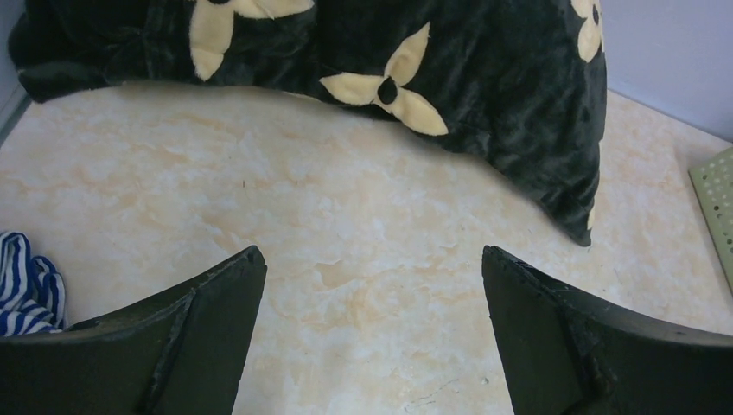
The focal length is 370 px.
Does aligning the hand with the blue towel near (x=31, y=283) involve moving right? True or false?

false

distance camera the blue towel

29.0 cm or so.

